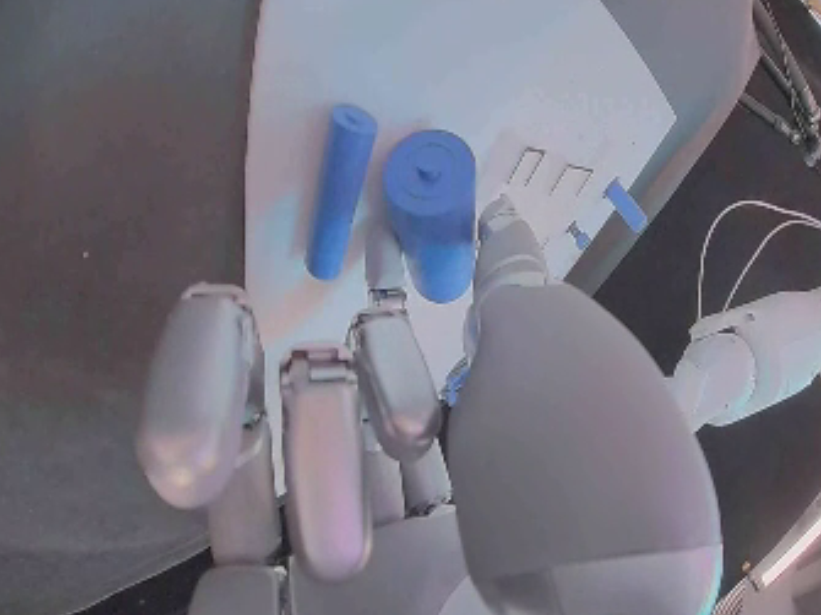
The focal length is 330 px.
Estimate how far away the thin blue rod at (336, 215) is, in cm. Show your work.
Physical size ≈ 5.0 cm
Opposite edges: (326, 281), (355, 109)
Apparent size = sqrt((355 - 326)^2 + (281 - 109)^2) = 174 px
Distance = focal length * physical size / apparent size = 330 * 5.0 / 174 = 9.5 cm
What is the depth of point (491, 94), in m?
0.120
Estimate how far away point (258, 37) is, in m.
0.060
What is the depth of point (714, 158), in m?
0.570
